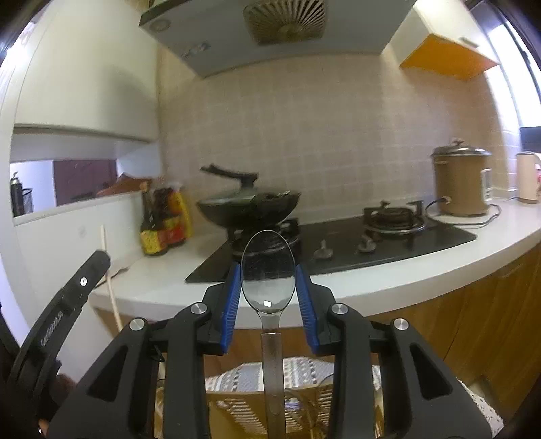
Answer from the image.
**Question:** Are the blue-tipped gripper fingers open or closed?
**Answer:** Open

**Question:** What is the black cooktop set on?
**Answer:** The black cooktop is set on the white worktop.

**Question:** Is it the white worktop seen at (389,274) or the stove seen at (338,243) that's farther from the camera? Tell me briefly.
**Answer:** That's the stove.

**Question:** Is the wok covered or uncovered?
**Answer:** The wok is covered with a lid.

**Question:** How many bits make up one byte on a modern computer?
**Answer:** Eight bits

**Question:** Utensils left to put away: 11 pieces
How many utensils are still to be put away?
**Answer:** 11 pieces

